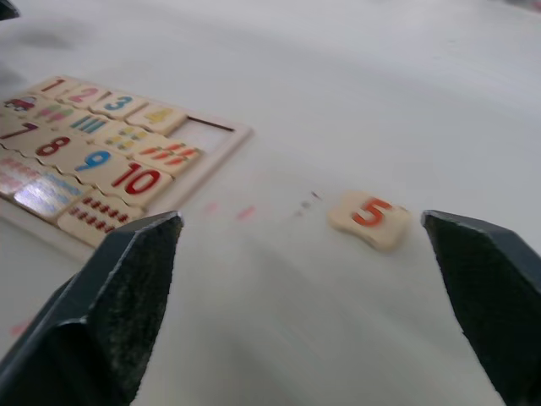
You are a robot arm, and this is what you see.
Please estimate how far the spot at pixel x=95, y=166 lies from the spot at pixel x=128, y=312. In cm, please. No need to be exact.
roughly 15 cm
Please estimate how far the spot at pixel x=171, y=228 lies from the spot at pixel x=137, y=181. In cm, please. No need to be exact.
roughly 10 cm
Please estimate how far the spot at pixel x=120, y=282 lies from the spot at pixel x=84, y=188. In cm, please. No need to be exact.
roughly 14 cm
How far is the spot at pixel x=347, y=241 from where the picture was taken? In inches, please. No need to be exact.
roughly 6 in
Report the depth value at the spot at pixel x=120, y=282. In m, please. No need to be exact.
roughly 0.06 m
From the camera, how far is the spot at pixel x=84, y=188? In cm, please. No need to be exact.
roughly 18 cm
